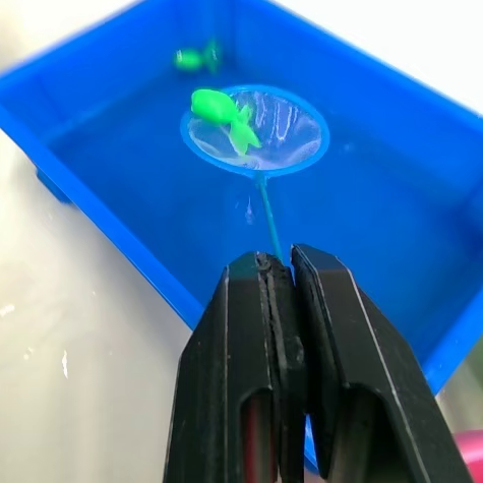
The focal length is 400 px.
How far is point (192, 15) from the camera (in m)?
0.31
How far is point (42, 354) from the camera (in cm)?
24.8
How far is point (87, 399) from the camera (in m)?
0.23
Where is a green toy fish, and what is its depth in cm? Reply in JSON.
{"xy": [188, 60], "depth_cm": 32.2}
